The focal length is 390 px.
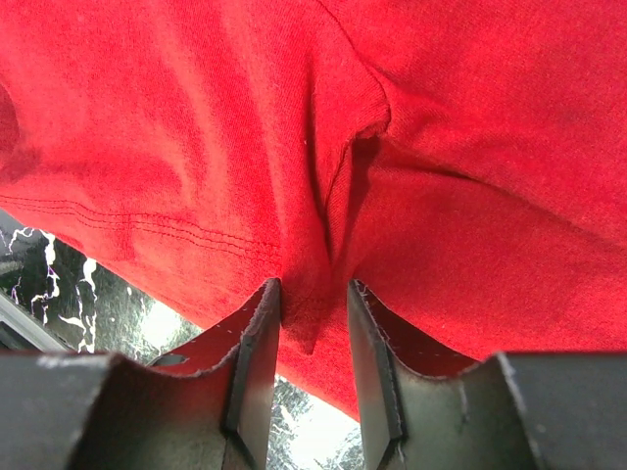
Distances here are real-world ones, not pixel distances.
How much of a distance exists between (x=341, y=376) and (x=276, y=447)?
8.0 cm

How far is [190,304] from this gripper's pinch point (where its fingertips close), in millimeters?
67

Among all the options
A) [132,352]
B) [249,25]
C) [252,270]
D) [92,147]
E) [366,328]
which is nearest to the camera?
[366,328]

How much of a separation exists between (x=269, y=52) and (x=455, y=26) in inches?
2.13

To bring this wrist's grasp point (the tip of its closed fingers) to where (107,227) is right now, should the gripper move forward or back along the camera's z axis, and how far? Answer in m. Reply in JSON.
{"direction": "forward", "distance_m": 0.023}

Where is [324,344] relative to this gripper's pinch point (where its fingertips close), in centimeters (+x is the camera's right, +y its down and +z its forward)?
(0.5, 2.3, 0.6)

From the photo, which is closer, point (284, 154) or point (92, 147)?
point (284, 154)

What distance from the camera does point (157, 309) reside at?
209 millimetres

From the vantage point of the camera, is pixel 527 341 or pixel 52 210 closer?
pixel 527 341

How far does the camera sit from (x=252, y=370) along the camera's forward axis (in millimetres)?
83

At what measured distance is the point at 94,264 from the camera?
0.717ft

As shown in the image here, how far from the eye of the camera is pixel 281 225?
13.5cm

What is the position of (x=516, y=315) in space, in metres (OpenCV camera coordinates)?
(0.064, 0.025, 0.123)

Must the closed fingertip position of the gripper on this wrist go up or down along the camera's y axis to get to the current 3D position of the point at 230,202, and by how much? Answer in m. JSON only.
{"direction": "up", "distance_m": 0.033}

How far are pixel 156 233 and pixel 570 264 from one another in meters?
0.156

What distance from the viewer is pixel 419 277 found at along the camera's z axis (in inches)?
5.19

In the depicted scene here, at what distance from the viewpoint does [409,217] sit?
0.416 ft

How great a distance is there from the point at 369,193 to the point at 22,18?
0.166 metres

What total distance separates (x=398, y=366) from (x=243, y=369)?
3.0cm

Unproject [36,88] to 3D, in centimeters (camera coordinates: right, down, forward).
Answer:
(-12.8, -6.9, 17.3)

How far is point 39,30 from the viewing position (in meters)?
0.159

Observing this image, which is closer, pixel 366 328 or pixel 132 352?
pixel 366 328

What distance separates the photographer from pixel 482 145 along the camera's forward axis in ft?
0.351

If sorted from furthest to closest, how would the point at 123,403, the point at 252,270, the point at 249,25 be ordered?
the point at 252,270 → the point at 249,25 → the point at 123,403

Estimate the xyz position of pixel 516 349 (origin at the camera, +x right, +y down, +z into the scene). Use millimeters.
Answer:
(67, 37, 127)

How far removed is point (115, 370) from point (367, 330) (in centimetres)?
6.7

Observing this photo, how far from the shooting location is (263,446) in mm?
102
